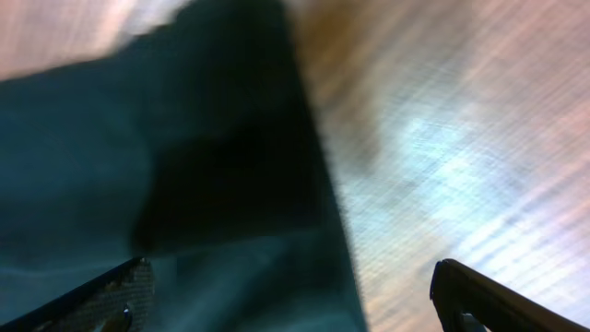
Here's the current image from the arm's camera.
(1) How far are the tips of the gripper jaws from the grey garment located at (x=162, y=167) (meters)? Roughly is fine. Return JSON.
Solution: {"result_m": 0.07}
